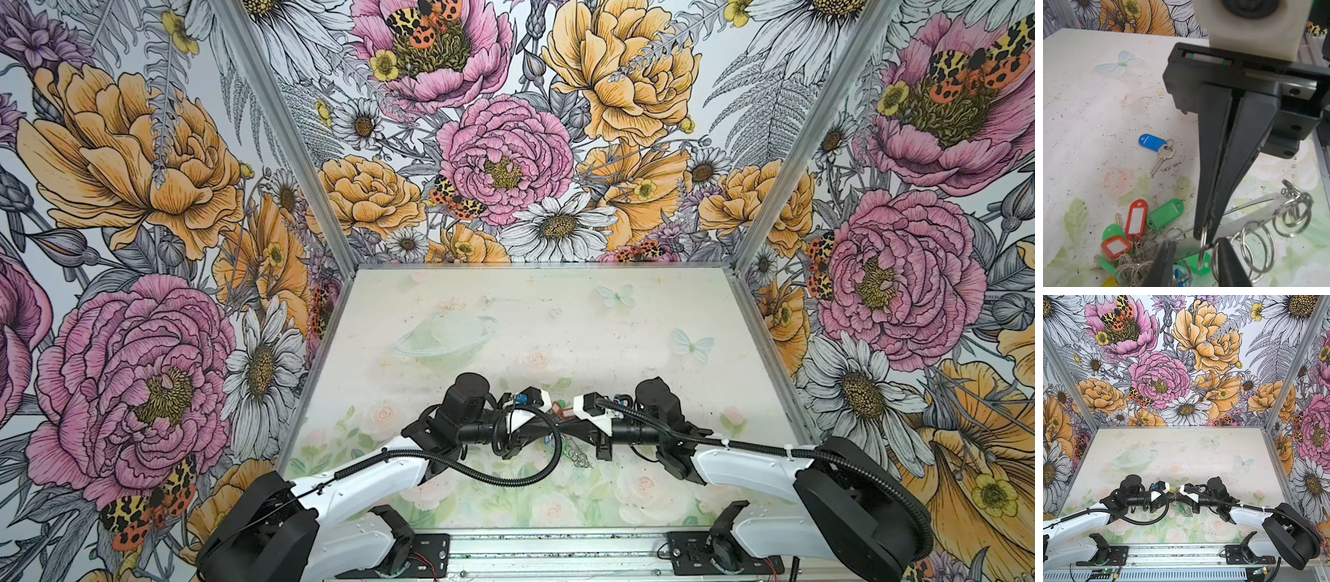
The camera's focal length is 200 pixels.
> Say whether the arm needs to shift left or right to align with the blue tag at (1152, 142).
left
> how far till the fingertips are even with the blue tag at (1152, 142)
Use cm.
22.2
